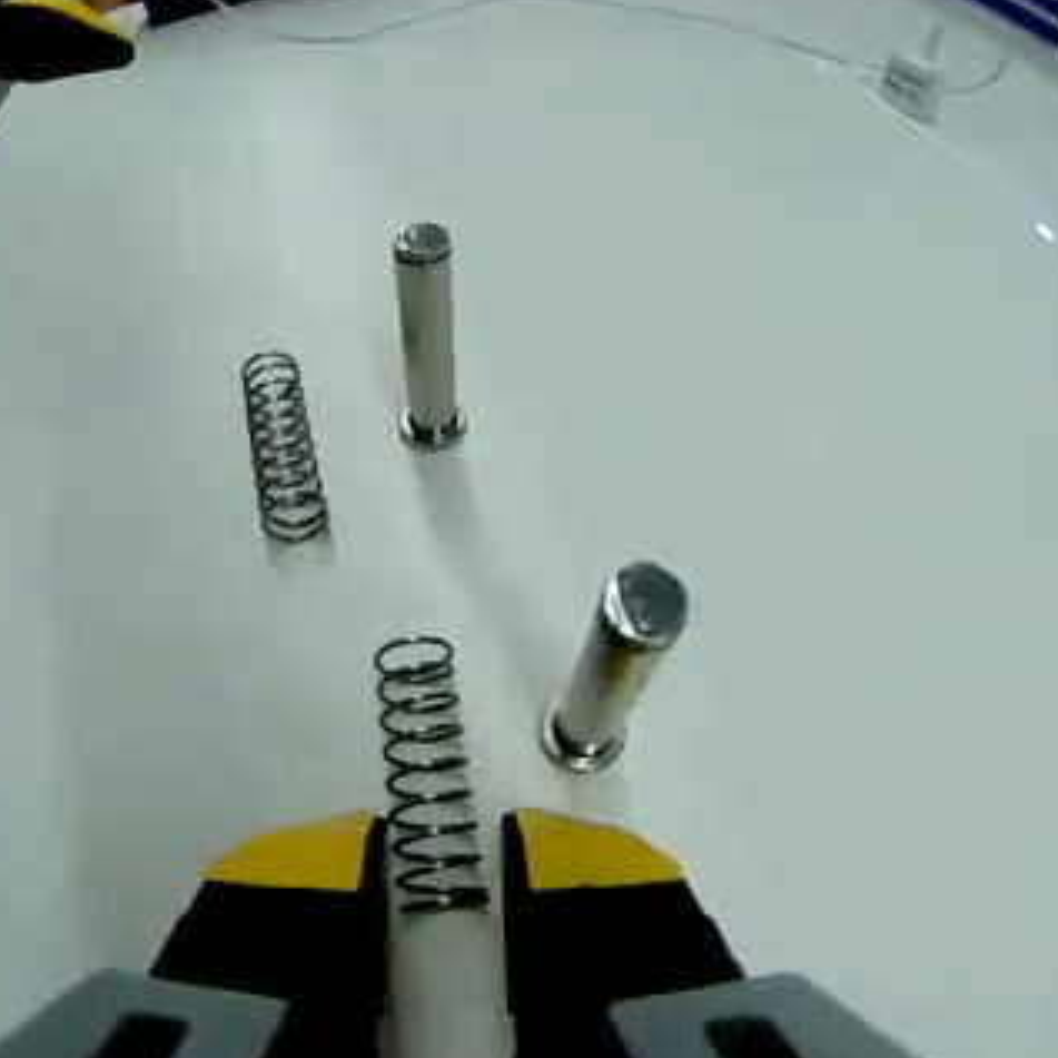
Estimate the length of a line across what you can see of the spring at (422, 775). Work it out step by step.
Real size ≈ 1.5 cm
Edge pixels: (387, 781), (467, 769)
Apparent size = sqrt((467 - 387)^2 + (781 - 769)^2) = 81 px
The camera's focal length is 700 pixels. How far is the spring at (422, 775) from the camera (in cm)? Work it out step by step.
Depth = focal length * real size / apparent size = 700 * 1.5 / 81 = 13.0 cm
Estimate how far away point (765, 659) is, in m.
0.138
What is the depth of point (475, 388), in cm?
18.8
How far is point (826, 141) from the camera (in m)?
0.294
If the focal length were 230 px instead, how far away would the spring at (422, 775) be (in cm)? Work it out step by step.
Depth = focal length * real size / apparent size = 230 * 1.5 / 81 = 4.3 cm
